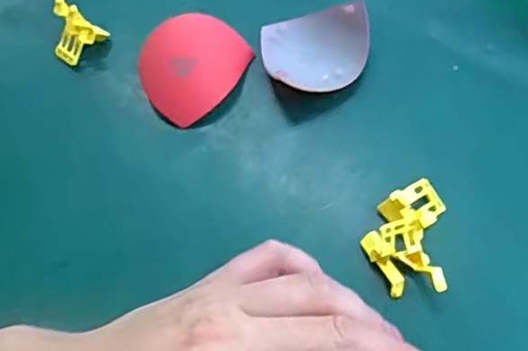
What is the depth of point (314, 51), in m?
0.329
